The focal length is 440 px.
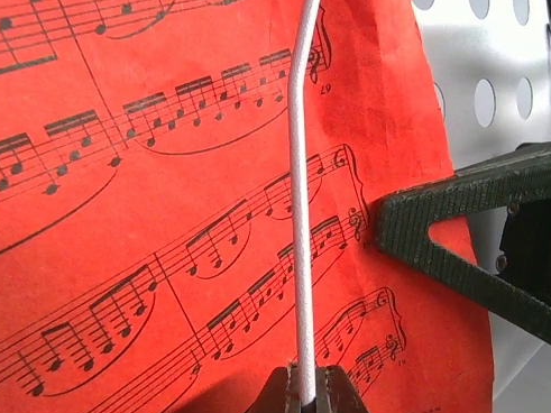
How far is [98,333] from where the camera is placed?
89mm

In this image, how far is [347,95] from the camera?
4.85 inches

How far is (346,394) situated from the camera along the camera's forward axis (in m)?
0.074

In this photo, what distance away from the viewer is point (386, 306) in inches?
5.28

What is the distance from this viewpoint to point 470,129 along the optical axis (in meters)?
0.179

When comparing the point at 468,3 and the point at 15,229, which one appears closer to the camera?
the point at 15,229

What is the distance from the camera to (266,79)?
0.111 m

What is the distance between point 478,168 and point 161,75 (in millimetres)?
95

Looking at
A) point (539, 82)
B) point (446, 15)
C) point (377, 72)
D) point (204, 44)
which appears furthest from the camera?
point (539, 82)

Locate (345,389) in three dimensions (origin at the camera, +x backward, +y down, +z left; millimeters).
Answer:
(-76, 33, -12)

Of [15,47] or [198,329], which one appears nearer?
[15,47]

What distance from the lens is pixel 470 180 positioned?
0.122 metres

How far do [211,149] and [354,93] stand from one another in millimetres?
46

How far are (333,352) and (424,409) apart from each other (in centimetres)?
4.7

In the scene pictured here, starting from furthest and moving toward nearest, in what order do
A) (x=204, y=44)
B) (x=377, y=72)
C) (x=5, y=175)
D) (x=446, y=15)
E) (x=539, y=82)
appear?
(x=539, y=82)
(x=446, y=15)
(x=377, y=72)
(x=204, y=44)
(x=5, y=175)

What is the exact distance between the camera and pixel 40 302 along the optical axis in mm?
83

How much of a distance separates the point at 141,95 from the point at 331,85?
0.173ft

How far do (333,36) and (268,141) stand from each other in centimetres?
3.5

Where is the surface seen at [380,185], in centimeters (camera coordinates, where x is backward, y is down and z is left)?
(-12.8, -0.6, -3.1)

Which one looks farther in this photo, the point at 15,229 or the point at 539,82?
the point at 539,82

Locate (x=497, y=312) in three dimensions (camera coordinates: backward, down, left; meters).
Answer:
(-0.121, 0.031, -0.064)

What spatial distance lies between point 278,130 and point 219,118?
0.018 metres

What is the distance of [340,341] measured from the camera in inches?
5.04
